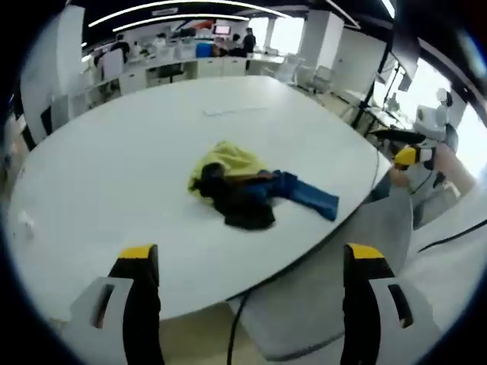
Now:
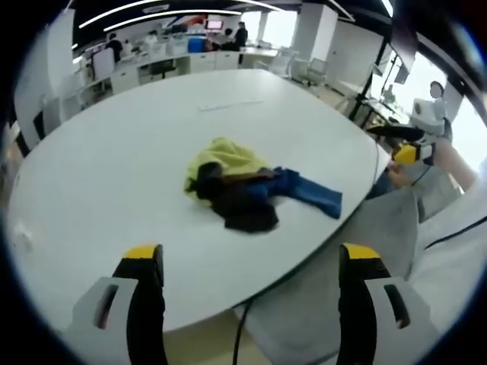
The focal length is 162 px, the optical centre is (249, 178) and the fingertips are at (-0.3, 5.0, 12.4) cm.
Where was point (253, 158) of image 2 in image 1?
[253, 161]
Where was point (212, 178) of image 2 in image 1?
[214, 178]
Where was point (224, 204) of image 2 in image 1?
[225, 202]
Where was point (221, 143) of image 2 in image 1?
[224, 146]
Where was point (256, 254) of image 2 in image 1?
[253, 250]
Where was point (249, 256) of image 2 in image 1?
[246, 252]
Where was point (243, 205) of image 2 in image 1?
[242, 204]
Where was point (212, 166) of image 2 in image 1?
[215, 167]
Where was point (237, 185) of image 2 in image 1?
[238, 185]
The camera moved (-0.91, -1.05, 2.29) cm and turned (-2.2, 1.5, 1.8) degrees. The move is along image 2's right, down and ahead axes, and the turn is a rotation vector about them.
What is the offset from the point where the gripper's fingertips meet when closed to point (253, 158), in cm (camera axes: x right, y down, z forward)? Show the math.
Match in image 1: (253, 161)
Lens distortion: small
With the camera's turn undone = (253, 161) rotated by (2.2, -1.5, -1.8) degrees = (248, 155)
Shift in x = 248 - 253 = -5 px, too small to triangulate
Estimated depth ~ 36.5 cm
Right of the camera ~ 0.7 cm
Down from the camera ~ -4.5 cm
From the fingertips = (right, down, depth) - fingertips = (0.7, -4.5, 36.5) - (-0.3, 5.0, 12.4) = (1.0, -9.5, 24.1) cm
Between the fingers? no
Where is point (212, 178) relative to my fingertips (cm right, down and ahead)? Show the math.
Match in image 1: (214, 178)
Lens distortion: small
With the camera's turn undone = (214, 178) rotated by (2.2, -1.5, -1.8) degrees = (209, 173)
Shift in y = 173 - 178 = -5 px, too small to triangulate
Estimated depth ~ 27.0 cm
Right of the camera ~ -6.4 cm
Down from the camera ~ 0.0 cm
From the fingertips = (right, down, depth) - fingertips = (-6.4, 0.0, 27.0) - (-0.3, 5.0, 12.4) = (-6.1, -5.0, 14.6) cm
Between the fingers? no
